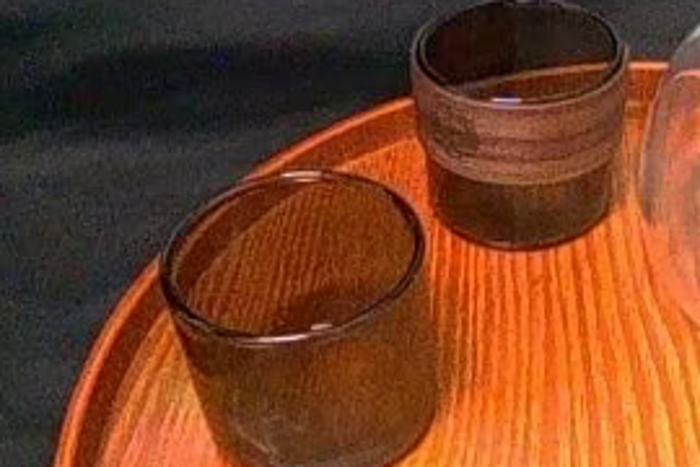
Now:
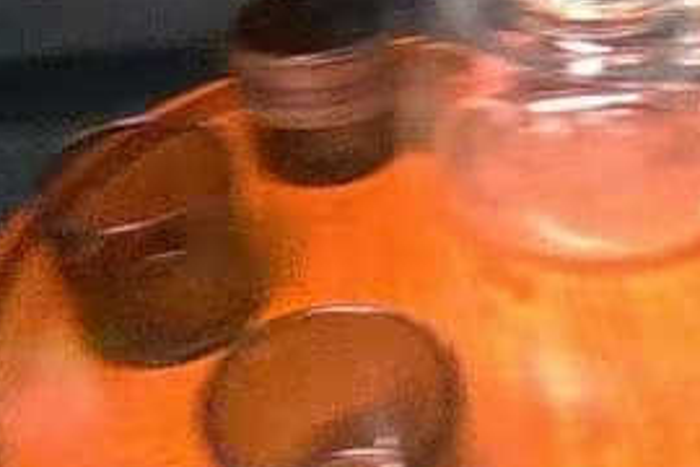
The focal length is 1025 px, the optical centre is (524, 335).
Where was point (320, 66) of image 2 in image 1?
[528, 113]
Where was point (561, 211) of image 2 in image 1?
out of view
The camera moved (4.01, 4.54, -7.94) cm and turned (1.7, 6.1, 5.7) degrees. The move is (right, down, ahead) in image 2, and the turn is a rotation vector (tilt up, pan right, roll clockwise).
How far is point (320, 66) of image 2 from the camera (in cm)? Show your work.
Same point in image 1: (528, 113)
Lens distortion: small
Without the rotation = (528, 113) rotated by (-1.7, -6.1, -5.7) degrees = (398, 149)
Shift in y = 149 - 66 = 83 px
Pixels from centre = 149 - 335 = -186 px
Depth = (focal length · move down - pixels from centre · move ahead) / shift = (1025 · 4.54 - (-186) · (-7.94)) / 83 = (4653.5 - 1476.84) / 83 = 3176.66 / 83 = 38.3 cm
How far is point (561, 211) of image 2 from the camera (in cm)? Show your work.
Same point in image 1: out of view, so can't triangulate
Depth ≈ 36.1 cm
